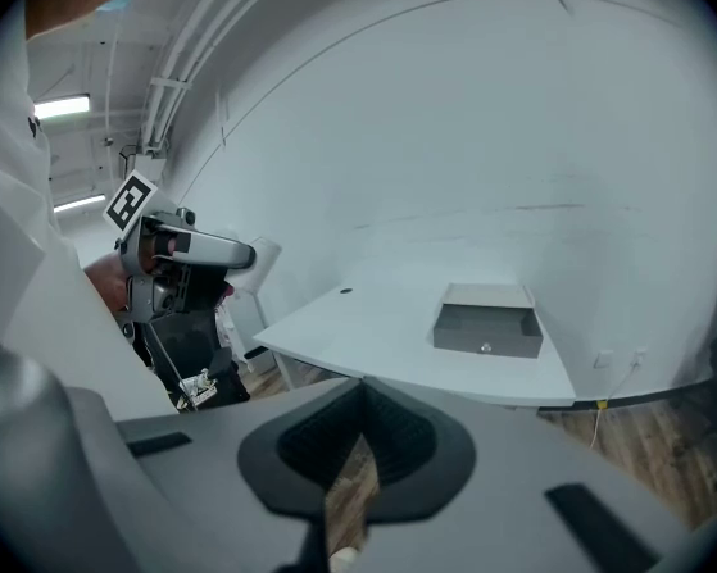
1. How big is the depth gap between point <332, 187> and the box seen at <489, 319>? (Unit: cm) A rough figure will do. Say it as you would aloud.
Forty-seven centimetres
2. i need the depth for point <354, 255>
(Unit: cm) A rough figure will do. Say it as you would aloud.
One hundred centimetres
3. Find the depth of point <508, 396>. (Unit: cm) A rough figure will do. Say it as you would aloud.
Twenty-six centimetres
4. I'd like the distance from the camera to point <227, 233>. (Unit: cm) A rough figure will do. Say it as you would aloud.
One hundred fifty centimetres
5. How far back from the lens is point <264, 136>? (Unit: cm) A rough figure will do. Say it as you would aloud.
One hundred four centimetres
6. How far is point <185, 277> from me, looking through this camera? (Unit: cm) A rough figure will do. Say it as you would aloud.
Nineteen centimetres
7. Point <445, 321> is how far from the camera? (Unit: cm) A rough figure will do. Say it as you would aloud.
Fifty-one centimetres
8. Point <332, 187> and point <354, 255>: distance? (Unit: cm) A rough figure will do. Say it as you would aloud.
Thirty-seven centimetres
